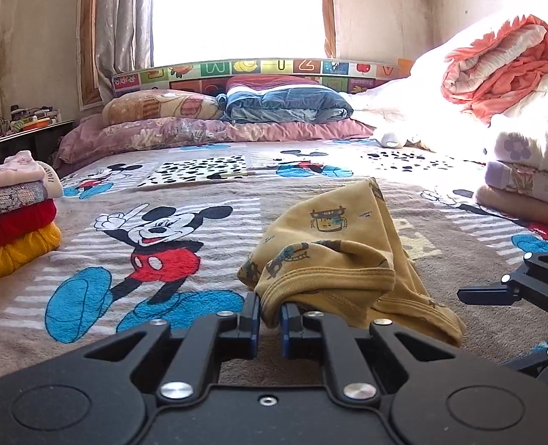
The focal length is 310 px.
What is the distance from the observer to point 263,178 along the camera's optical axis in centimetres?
67.9

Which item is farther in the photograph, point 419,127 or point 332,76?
point 332,76

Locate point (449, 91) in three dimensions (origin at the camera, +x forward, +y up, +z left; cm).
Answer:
(81.4, 42.5, -56.6)

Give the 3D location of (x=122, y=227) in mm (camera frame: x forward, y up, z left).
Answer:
(449, -6, 239)

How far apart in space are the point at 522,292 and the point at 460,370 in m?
0.170

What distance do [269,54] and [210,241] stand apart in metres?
1.558

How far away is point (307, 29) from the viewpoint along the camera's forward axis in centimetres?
154.8

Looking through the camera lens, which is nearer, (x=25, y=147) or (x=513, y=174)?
(x=513, y=174)

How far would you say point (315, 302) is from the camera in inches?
5.50

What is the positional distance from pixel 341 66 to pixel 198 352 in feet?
6.055

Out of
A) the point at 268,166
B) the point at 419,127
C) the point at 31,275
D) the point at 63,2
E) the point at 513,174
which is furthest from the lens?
the point at 63,2

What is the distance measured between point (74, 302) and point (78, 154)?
3.964 feet

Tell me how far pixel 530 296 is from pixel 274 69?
1693 mm

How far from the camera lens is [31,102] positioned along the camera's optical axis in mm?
1448

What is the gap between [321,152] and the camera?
96.8 cm

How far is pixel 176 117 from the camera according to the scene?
4.151ft

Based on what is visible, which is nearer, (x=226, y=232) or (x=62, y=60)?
(x=226, y=232)

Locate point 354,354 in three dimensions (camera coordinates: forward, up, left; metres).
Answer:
(0.074, -0.035, -0.021)

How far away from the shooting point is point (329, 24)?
1.532m

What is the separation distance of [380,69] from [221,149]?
3.930ft

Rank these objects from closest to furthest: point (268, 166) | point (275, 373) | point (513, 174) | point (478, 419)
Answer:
point (478, 419) → point (275, 373) → point (513, 174) → point (268, 166)

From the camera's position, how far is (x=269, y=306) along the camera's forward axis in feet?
0.439

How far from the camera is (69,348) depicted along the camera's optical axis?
0.200 m
